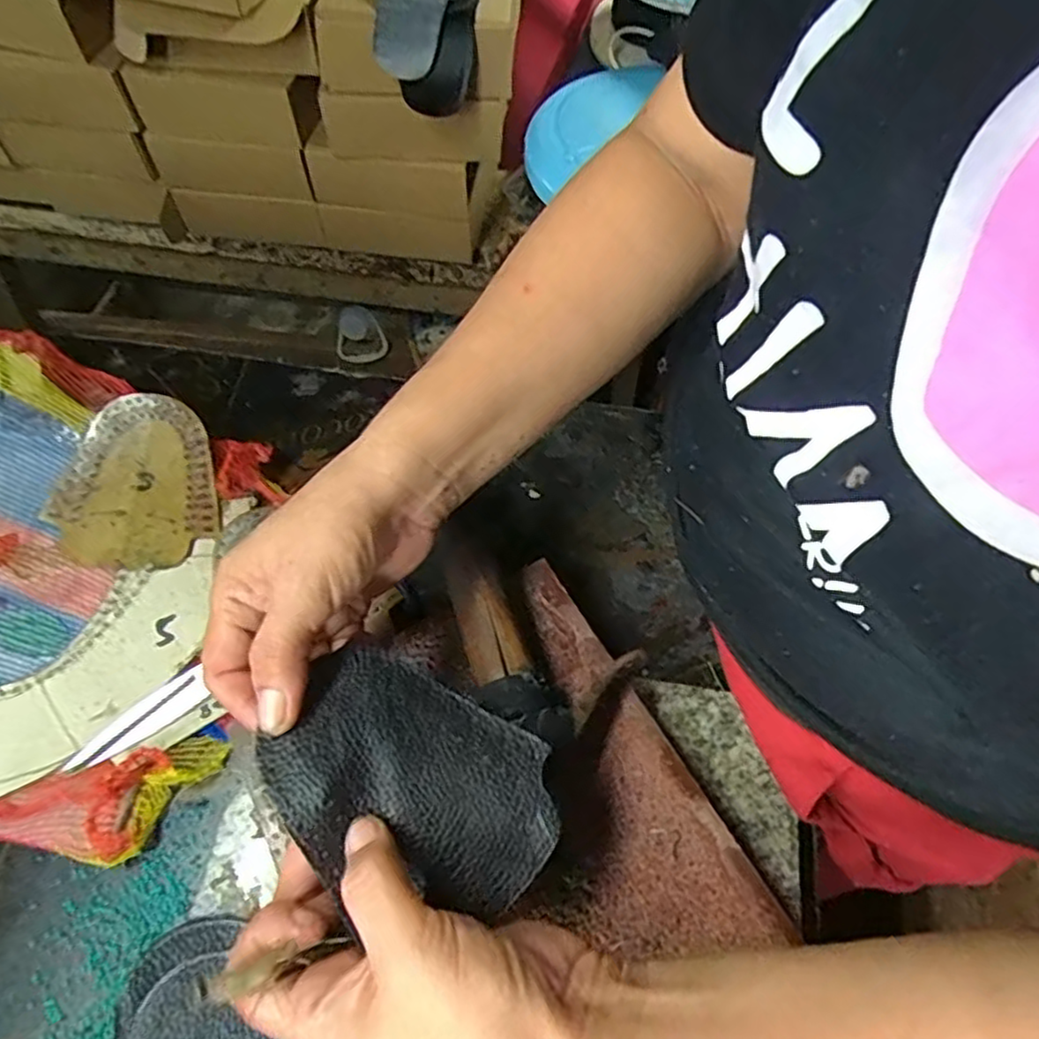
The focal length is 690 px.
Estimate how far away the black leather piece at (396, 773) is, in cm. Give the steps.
Opposite edges: (256, 750), (552, 750)
True size ≈ 11.2 cm
Apparent size = 552 - 256 = 296 px
Depth = focal length · true size / apparent size = 690 · 11.2 / 296 = 26.1 cm
